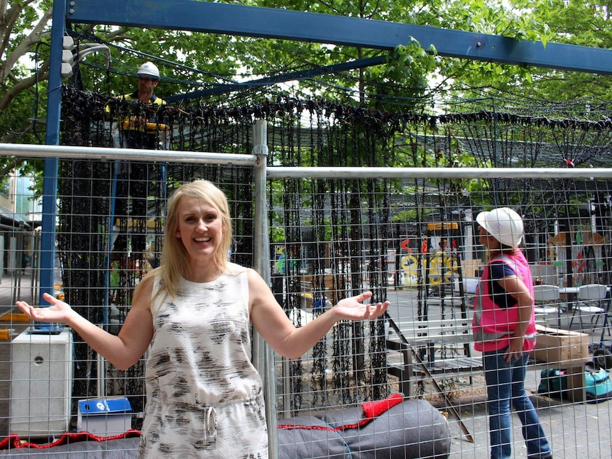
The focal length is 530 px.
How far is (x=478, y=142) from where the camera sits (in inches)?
263

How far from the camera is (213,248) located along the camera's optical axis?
2.04m

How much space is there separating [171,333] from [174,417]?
297 millimetres

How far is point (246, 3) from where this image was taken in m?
9.41

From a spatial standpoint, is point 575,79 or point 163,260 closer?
point 163,260

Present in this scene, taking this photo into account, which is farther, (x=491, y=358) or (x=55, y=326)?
(x=55, y=326)

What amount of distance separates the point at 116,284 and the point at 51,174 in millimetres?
1195

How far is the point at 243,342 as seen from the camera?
1988 mm

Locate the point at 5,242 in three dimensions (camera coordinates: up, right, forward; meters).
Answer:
(-0.08, -1.74, 3.03)

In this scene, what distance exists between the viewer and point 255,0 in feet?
29.8

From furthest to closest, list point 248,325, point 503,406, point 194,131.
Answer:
point 194,131
point 503,406
point 248,325

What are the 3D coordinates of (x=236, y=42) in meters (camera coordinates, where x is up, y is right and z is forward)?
(3.67, -1.36, 10.32)

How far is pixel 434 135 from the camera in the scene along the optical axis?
18.5 feet

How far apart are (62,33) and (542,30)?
5341 mm

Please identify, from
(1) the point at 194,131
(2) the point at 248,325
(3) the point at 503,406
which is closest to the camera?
(2) the point at 248,325

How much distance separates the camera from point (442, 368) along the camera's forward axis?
5.15 meters

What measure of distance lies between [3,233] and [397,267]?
102 inches

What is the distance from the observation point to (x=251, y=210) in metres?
4.45

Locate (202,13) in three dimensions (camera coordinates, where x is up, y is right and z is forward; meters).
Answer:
(2.10, -1.00, 5.10)

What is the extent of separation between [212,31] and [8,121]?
11.4m

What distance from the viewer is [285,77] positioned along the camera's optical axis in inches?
267

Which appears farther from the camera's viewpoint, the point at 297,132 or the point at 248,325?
the point at 297,132

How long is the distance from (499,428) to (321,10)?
22.1 ft
